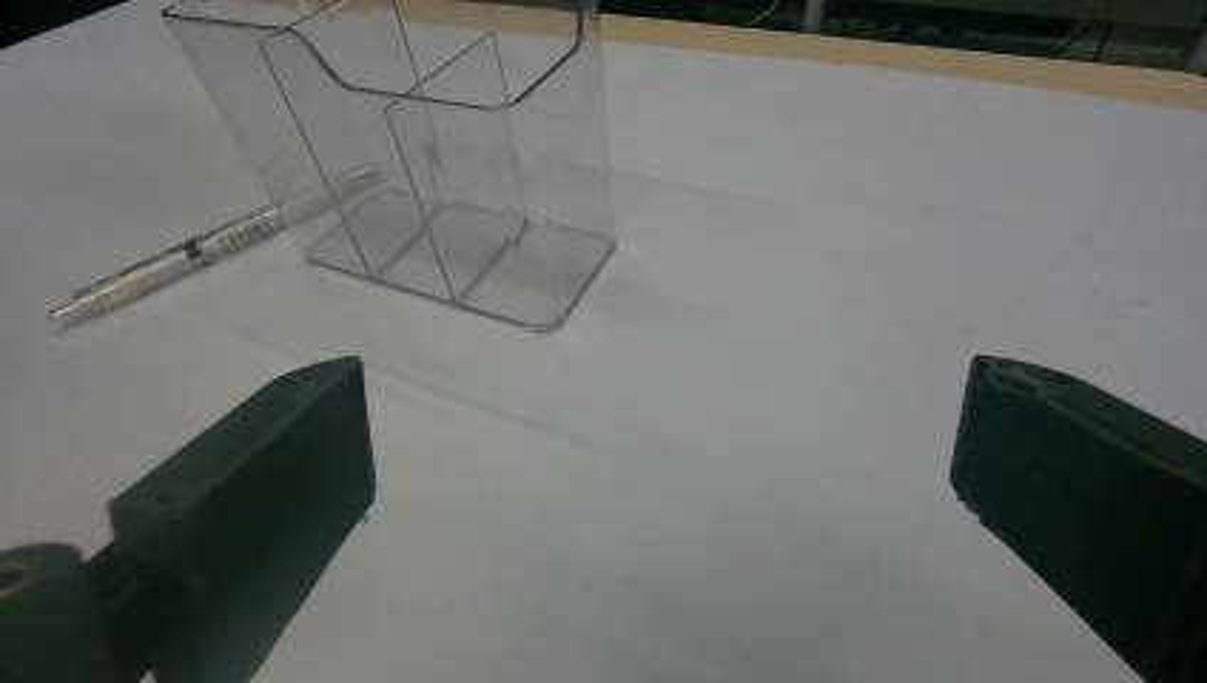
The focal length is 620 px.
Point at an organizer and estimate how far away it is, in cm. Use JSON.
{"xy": [414, 106], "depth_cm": 17.3}
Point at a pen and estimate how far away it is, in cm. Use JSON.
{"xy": [157, 271], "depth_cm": 25.8}
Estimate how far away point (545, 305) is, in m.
0.22
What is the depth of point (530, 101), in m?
0.17
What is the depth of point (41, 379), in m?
0.23
